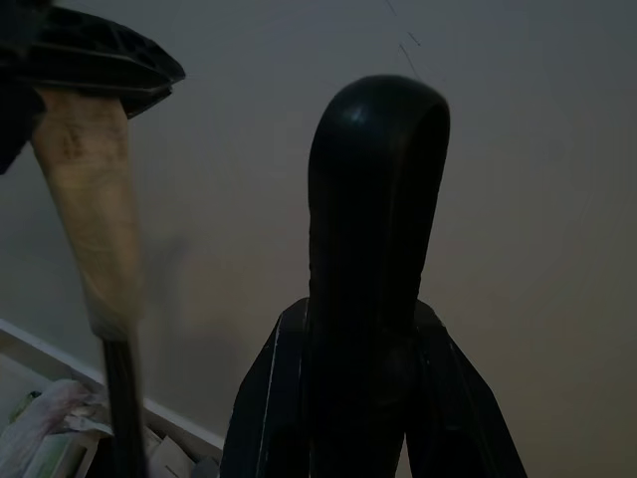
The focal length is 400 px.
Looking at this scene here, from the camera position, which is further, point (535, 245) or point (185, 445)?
point (185, 445)

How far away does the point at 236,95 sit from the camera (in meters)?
0.40

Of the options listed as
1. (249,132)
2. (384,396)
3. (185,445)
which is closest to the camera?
(384,396)

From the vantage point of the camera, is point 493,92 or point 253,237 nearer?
point 493,92

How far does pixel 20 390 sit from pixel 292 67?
887 mm

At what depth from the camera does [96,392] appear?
775 millimetres

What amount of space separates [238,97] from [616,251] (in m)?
0.36

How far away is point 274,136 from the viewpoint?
0.40m

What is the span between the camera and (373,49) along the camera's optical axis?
333 mm

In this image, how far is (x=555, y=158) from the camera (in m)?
0.31

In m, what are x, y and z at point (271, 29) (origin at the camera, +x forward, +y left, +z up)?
(0.361, 0.042, 0.183)

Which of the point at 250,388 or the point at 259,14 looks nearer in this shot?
the point at 250,388

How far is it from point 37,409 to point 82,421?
3.26 inches

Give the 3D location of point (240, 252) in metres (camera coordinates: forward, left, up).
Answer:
(0.480, 0.093, -0.023)

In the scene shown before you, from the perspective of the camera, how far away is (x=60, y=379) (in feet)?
2.61

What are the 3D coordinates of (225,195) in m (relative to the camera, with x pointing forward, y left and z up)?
(0.453, 0.104, 0.042)

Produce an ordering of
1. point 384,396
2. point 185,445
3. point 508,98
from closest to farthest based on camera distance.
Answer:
point 384,396 < point 508,98 < point 185,445

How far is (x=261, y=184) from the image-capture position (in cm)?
42.9

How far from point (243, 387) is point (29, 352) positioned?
3.106ft

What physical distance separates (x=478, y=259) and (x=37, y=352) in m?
0.85

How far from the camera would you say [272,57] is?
36.9 centimetres

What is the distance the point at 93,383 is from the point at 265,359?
0.85 meters

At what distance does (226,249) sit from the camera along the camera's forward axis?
0.49 meters
